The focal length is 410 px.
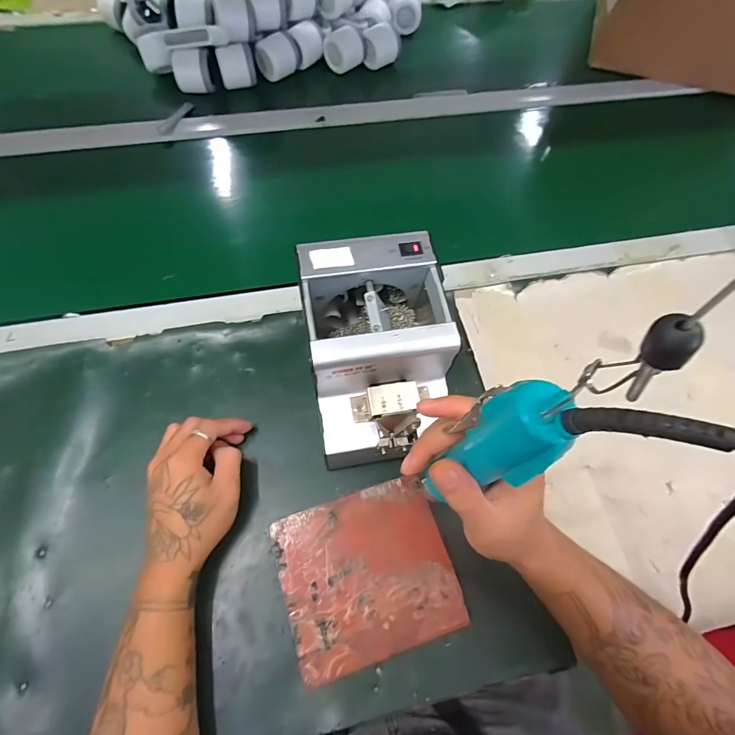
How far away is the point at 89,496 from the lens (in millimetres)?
405

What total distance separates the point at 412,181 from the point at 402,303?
37.7cm

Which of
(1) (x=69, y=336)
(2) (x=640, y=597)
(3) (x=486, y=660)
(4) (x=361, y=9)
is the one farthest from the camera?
(4) (x=361, y=9)

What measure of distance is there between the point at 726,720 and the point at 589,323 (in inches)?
14.90

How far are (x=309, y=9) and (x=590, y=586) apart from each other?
0.903m

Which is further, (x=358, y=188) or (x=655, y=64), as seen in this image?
(x=655, y=64)

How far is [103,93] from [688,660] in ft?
4.025

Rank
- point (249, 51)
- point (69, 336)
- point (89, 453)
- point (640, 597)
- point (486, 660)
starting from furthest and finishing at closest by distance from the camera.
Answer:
point (249, 51) > point (69, 336) > point (89, 453) > point (486, 660) > point (640, 597)

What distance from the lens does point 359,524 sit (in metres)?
0.370

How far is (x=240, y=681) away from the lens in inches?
13.85

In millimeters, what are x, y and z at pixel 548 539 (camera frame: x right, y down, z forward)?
(138, 131, 312)

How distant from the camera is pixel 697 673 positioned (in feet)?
1.030

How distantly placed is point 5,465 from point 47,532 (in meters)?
0.089

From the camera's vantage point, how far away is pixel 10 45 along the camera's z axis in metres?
0.757

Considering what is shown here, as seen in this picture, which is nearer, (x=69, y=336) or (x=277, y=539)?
(x=277, y=539)

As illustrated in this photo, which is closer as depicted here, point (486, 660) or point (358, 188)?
point (486, 660)

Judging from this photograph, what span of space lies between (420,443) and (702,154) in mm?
1143

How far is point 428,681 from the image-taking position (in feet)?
1.164

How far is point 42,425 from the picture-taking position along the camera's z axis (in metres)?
0.428

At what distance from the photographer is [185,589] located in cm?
33.6

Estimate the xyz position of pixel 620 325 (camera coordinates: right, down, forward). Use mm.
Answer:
(322, -53, 520)

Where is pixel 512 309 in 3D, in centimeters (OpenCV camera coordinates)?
(18.3, -7.3, 51.7)

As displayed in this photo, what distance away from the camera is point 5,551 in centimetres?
37.7
